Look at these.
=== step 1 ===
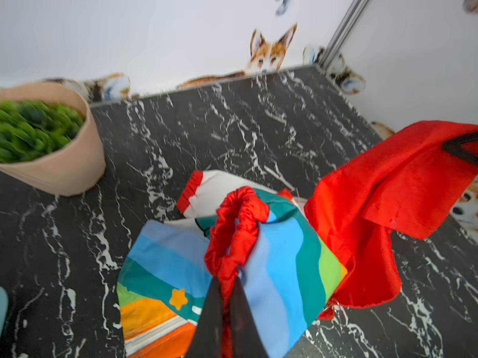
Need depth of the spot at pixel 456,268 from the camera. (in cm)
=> 43.8 centimetres
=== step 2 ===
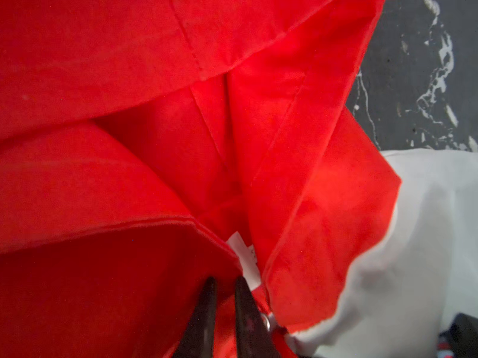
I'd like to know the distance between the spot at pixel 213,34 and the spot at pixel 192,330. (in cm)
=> 9.2 centimetres
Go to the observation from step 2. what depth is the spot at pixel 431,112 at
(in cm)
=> 14.2 centimetres
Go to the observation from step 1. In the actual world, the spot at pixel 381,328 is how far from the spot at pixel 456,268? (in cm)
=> 22.9 centimetres
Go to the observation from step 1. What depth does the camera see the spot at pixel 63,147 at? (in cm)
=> 25.7 centimetres
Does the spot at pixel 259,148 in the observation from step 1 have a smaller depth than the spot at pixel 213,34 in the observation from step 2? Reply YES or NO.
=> NO
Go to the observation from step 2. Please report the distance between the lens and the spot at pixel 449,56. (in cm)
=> 14.8 centimetres
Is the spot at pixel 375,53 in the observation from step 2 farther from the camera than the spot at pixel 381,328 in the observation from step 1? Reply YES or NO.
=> NO
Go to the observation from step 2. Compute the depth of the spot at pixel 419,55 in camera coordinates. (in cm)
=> 13.8 centimetres
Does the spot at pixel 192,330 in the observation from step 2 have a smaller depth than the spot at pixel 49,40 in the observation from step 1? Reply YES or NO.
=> YES
